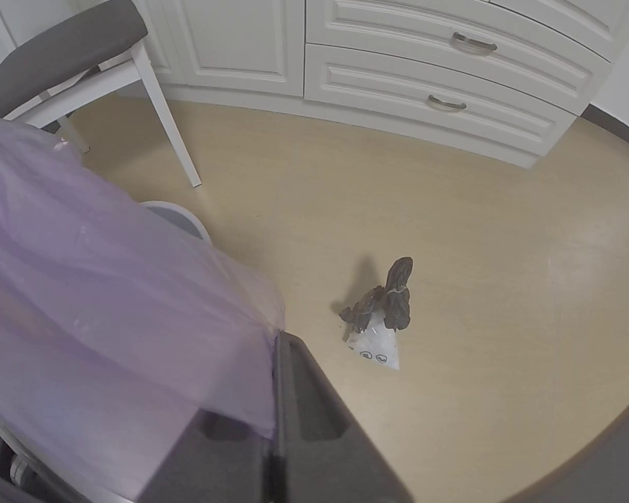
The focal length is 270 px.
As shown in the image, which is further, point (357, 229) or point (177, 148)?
point (357, 229)

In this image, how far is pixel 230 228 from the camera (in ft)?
2.039

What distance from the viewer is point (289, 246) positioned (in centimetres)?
61.8

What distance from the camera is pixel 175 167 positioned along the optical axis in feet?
2.212

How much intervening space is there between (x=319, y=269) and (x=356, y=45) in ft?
1.764

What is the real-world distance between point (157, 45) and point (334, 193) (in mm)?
705

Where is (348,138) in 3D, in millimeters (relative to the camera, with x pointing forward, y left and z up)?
(759, -111, 332)

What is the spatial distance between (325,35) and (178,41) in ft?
1.424

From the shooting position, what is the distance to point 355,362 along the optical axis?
0.540 meters

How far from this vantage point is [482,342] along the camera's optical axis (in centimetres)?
57.1

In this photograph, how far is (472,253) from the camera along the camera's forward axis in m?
0.650

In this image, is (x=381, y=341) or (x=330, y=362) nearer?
(x=381, y=341)

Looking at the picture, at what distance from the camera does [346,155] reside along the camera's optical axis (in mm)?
734

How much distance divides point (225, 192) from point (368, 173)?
393mm

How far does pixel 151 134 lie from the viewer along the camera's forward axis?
2.352 feet

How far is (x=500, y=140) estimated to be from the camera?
0.693m

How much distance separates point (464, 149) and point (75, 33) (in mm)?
1063

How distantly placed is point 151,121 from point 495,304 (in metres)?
1.167

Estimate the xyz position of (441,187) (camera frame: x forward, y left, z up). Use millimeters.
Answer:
(719, -364, 167)

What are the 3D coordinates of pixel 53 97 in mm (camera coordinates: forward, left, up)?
(255, 421, 235)

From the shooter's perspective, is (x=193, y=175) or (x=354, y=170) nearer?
(x=193, y=175)
